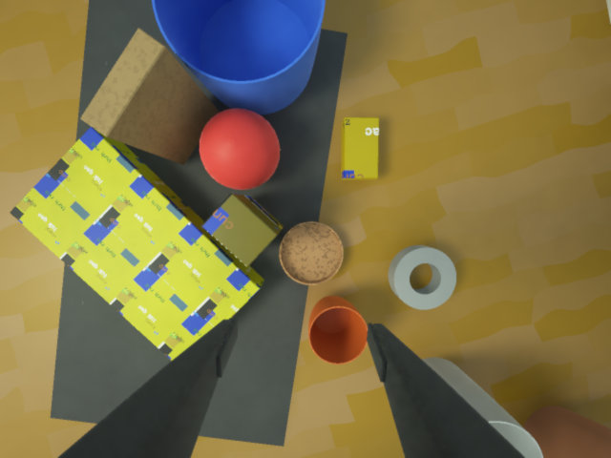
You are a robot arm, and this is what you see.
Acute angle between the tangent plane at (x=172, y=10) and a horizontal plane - 88°
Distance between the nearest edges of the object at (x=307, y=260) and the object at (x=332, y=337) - 15 mm
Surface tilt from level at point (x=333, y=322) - 0°
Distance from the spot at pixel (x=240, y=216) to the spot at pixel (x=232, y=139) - 63 mm
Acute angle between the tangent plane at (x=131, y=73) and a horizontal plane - 0°
